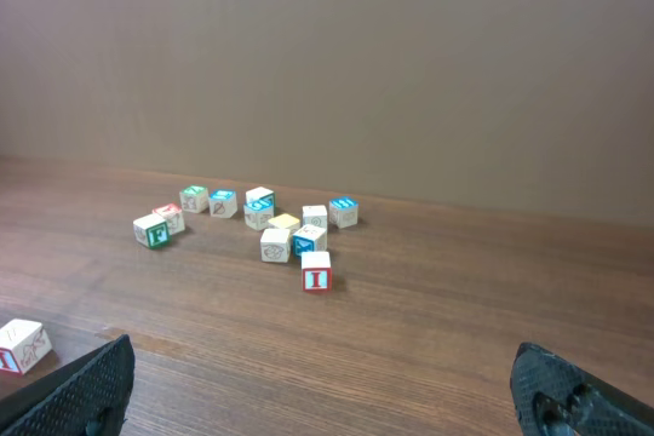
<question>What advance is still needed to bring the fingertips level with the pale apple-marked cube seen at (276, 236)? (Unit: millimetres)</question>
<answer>Looks like 335 millimetres.</answer>
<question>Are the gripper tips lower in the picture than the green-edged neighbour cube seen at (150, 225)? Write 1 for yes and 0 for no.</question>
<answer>1.</answer>
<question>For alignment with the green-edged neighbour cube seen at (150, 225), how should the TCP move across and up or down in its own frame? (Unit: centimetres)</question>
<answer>Move 22 centimetres to the left and 14 centimetres down.</answer>
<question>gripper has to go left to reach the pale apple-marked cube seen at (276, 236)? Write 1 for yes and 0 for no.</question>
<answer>1</answer>
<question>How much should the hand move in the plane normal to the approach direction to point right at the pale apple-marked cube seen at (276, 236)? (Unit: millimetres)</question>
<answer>To line the gripper up with the pale apple-marked cube seen at (276, 236) in its own frame, it should move 56 millimetres to the left and 140 millimetres down.</answer>
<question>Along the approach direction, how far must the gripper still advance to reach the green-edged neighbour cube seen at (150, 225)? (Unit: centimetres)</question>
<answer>37 centimetres ahead.</answer>
